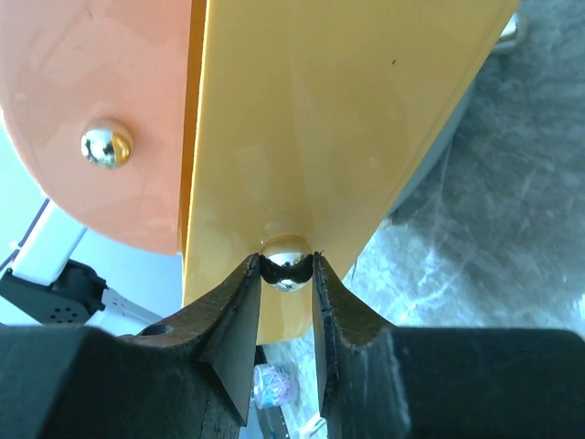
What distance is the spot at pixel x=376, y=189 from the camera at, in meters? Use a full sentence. Measured from the camera, the spot at pixel x=376, y=189 is 0.137 meters away.
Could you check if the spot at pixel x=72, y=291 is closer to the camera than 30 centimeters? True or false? false
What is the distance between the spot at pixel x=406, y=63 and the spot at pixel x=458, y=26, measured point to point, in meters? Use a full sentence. The estimated distance from the spot at pixel x=458, y=26 to the spot at pixel x=406, y=63 is 0.015 meters.
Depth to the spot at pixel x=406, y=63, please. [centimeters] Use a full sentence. Relative to the camera, the spot at pixel x=406, y=63 sits at a depth of 10.0 centimeters.
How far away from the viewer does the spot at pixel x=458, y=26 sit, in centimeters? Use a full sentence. Looking through the camera, the spot at pixel x=458, y=26 is about 9.4 centimeters away.
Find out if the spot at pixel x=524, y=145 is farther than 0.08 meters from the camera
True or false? true
